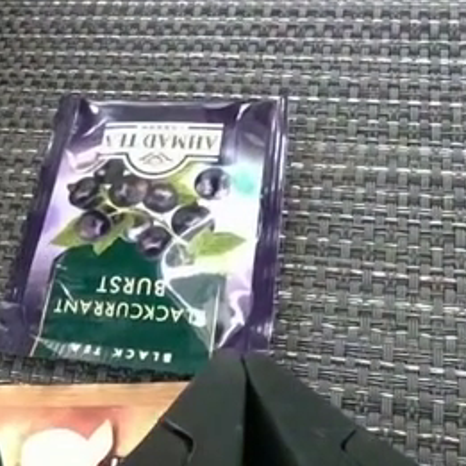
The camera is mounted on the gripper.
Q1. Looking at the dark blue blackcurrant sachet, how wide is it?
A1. About 6.4 cm

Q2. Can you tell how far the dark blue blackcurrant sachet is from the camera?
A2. About 13.8 cm

